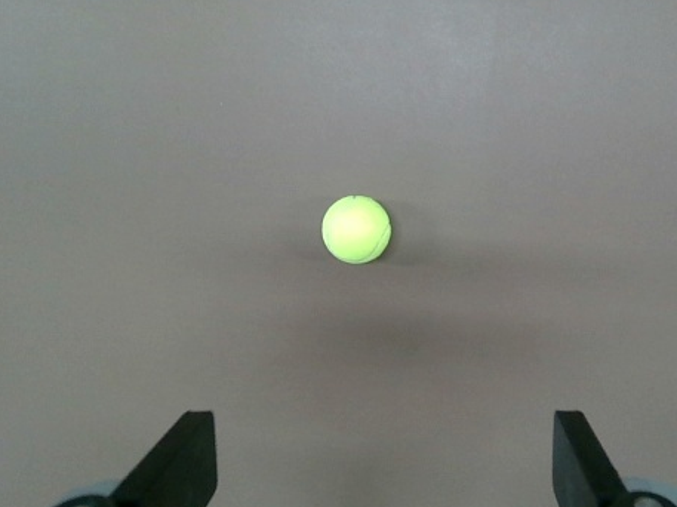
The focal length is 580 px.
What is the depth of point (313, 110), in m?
0.570
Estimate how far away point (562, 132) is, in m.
0.564
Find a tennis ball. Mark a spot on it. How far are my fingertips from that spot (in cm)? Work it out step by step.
Where the fingertips would meet: pixel (386, 420), depth: about 16.4 cm
Tennis ball: pixel (356, 226), depth: about 53.5 cm
Forward = object depth - fingertip depth = 53.5 - 16.4 = 37.1 cm
Right of the fingertips: about -5.1 cm
Down from the fingertips: about -4.1 cm
Total distance = sqrt(forward^2 + right^2 + down^2) = sqrt(37.1^2 + (-5.1)^2 + (-4.1)^2) = 37.7 cm
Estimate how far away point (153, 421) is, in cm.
61.7
